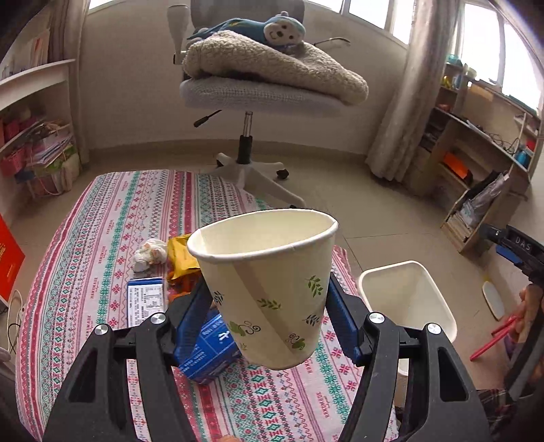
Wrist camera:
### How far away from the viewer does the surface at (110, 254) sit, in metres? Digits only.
0.298

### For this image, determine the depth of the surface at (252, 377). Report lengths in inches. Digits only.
8.3

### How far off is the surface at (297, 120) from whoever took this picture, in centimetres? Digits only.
120.5

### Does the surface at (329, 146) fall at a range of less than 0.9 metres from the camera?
Nope

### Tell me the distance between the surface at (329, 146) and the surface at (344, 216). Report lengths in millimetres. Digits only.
664

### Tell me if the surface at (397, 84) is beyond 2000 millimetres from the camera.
Nope

